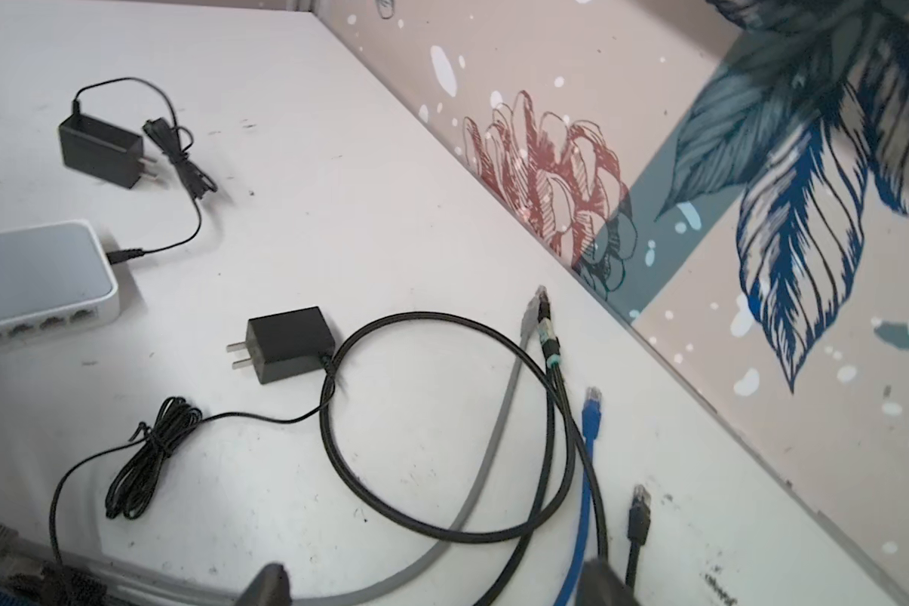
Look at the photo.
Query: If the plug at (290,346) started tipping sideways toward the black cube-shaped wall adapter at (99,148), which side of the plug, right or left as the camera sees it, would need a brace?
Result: left
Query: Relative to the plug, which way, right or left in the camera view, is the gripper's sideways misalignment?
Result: right
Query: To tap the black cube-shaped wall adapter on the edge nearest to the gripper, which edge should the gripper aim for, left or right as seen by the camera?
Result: right
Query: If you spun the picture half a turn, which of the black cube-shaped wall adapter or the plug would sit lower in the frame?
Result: the black cube-shaped wall adapter
